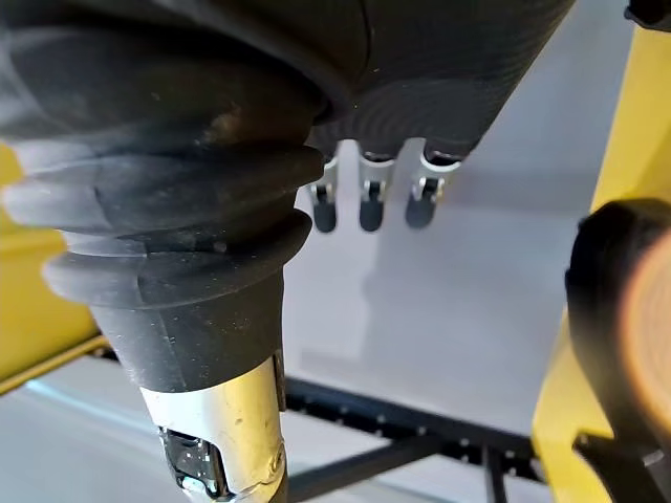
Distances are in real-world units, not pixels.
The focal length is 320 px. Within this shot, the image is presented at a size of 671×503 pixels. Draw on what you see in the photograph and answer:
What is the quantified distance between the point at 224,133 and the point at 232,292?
3.4 centimetres

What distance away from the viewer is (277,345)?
0.303 ft

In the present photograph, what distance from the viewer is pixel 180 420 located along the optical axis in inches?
3.46

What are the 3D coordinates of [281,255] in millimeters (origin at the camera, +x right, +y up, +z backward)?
(-11, 2, -72)

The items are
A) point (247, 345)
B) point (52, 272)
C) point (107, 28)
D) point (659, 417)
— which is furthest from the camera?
point (659, 417)

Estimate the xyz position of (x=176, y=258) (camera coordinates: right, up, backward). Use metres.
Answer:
(-0.029, 0.001, -0.062)

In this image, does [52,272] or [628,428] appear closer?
[52,272]

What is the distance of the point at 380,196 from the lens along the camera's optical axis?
0.611 ft

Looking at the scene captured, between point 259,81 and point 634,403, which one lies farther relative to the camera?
point 634,403

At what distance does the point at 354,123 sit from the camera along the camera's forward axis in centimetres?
9.4

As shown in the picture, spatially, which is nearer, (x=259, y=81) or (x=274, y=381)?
(x=259, y=81)

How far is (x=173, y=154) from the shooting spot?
0.05m

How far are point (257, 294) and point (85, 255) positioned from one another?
0.115ft

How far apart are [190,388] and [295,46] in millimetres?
80

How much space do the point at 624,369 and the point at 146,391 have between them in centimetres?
17.5

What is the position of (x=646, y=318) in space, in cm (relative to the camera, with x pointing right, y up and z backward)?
(12.3, -2.1, -12.1)

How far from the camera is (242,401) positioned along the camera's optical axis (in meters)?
0.09

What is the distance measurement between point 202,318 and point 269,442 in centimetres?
5.5

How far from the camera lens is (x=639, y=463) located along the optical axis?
0.13 m

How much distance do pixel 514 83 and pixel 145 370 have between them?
0.389 ft

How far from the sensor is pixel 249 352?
3.32 inches

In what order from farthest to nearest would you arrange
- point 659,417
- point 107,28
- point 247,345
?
point 659,417 → point 247,345 → point 107,28

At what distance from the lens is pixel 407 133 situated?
0.10 m
